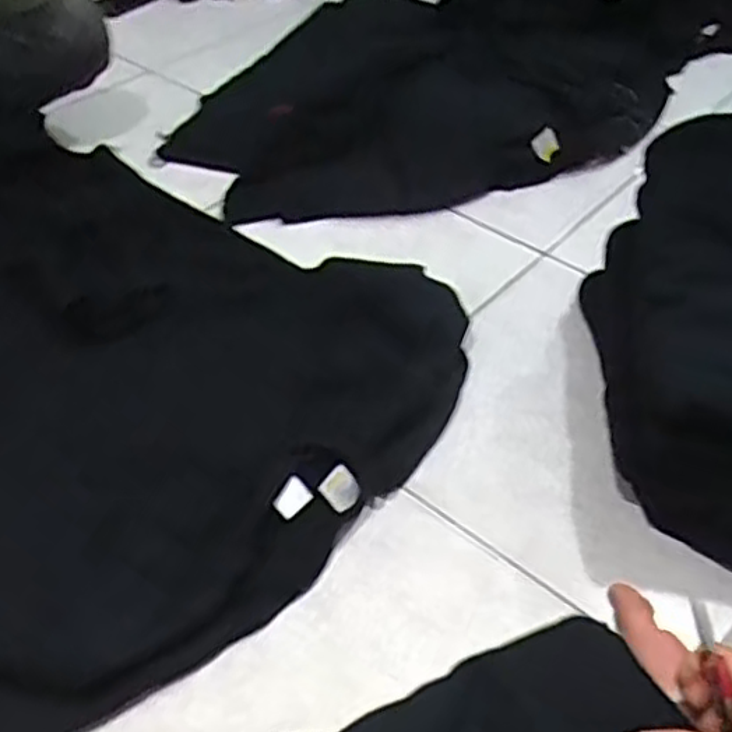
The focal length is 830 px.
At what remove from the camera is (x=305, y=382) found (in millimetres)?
832

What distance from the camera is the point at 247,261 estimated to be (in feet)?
3.286

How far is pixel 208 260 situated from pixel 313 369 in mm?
257

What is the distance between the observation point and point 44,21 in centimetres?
101.5

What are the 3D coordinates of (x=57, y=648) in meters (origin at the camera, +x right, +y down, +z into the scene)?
(-0.241, 0.221, 0.665)

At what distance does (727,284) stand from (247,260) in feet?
1.785

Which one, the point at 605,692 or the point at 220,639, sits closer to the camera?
the point at 605,692

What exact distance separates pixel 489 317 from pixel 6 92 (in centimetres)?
65.9

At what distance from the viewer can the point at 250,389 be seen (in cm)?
81.6

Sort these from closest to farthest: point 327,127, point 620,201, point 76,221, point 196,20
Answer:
point 620,201, point 76,221, point 327,127, point 196,20

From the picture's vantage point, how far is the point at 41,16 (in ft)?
3.314

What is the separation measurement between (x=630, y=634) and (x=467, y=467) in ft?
0.742

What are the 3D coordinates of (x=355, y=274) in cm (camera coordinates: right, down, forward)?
(-1.2, -10.5, 94.5)

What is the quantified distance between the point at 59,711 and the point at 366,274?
52.4 cm

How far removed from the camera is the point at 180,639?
2.238 feet

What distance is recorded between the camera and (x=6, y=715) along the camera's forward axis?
0.633m

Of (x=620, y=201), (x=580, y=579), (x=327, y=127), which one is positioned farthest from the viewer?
(x=327, y=127)

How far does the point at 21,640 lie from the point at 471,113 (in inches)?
33.24

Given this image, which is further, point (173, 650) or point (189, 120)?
point (189, 120)

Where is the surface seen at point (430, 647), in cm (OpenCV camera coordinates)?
(5.2, 22.6, 67.4)

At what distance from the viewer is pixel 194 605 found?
696 millimetres

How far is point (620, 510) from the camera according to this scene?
2.497 feet

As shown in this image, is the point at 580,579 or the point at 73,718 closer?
the point at 73,718
